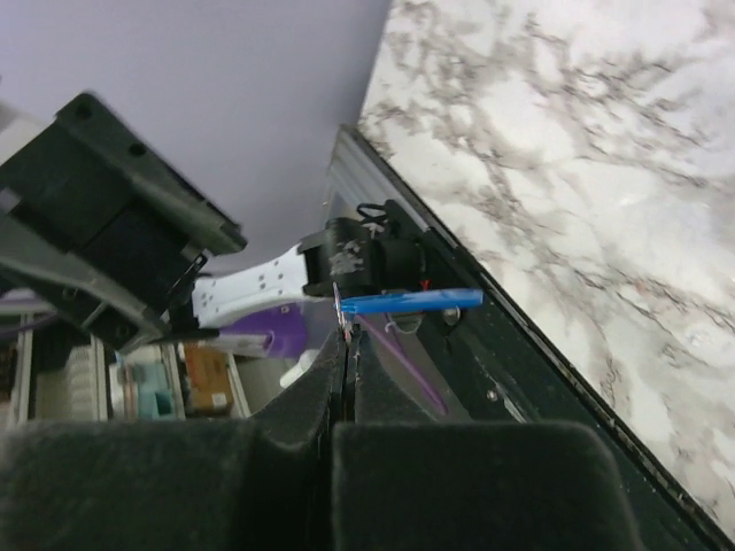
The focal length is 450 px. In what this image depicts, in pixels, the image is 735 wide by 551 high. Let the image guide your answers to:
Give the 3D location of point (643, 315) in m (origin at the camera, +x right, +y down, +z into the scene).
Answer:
(0.202, 0.028, 0.331)

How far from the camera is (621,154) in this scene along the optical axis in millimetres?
337

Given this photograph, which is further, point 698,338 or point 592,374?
point 592,374

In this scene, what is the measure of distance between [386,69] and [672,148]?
402 mm

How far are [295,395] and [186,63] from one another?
2.000ft

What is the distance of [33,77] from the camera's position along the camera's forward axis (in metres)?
0.52

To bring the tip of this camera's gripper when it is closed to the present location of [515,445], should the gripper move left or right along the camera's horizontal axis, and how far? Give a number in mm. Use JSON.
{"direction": "right", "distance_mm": 16}

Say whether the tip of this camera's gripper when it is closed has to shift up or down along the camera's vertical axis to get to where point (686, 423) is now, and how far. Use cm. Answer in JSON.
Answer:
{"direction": "down", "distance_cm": 8.1}

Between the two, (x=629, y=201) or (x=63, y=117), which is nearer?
(x=63, y=117)

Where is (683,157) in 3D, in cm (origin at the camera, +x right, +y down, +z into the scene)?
(21.1, -8.1, 30.1)

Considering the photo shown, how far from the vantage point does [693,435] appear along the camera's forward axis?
308 mm

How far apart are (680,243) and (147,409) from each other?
2329 mm

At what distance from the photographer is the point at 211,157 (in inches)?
26.52

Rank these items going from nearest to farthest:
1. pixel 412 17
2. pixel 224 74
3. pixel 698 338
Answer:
pixel 698 338
pixel 412 17
pixel 224 74

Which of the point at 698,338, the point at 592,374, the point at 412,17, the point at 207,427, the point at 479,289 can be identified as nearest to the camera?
the point at 207,427

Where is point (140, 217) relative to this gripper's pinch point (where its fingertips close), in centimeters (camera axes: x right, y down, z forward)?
(-11.5, -5.1, 8.7)

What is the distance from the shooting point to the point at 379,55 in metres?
0.62

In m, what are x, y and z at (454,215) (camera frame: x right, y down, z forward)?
(0.094, -0.070, 0.507)

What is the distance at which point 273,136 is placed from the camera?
0.69 metres

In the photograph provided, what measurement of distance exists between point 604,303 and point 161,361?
2.37 m

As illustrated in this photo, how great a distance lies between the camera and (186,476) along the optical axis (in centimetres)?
3.1

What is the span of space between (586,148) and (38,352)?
2.83 metres

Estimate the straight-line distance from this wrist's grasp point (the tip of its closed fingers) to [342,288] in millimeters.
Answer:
323

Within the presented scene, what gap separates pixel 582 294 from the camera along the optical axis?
1.226 ft

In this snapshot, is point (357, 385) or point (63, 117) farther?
point (63, 117)

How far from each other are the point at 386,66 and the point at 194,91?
0.853 ft

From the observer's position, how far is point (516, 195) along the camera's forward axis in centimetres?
42.9
